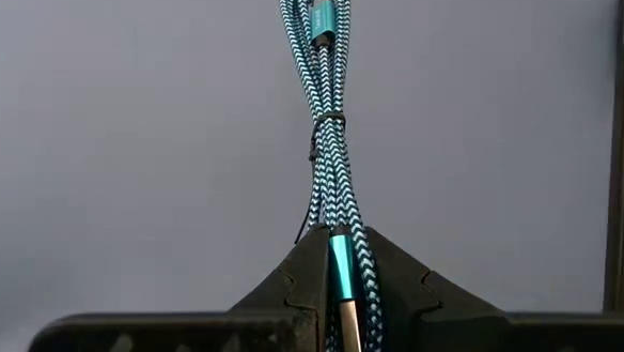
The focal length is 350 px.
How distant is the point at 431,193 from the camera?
0.796ft

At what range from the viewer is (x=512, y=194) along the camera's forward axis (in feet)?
0.79

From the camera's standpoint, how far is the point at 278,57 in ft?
0.81

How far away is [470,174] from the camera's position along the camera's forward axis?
9.52 inches

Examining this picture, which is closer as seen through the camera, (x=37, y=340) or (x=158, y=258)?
(x=37, y=340)

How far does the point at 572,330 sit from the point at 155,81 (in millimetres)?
268

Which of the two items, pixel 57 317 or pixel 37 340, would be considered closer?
pixel 37 340

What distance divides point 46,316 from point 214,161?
16.8cm

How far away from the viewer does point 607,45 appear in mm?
240

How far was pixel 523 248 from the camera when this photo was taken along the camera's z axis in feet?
0.79

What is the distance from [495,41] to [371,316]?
0.23 m

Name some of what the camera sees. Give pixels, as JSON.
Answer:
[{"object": "teal USB-C cable", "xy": [330, 123]}]

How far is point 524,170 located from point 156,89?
267 millimetres

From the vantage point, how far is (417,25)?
0.24 m

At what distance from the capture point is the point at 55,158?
0.819 ft

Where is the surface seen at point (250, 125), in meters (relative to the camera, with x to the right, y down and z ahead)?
(-0.044, -0.036, 0.246)

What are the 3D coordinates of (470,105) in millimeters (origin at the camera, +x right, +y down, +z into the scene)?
(111, -50, 242)
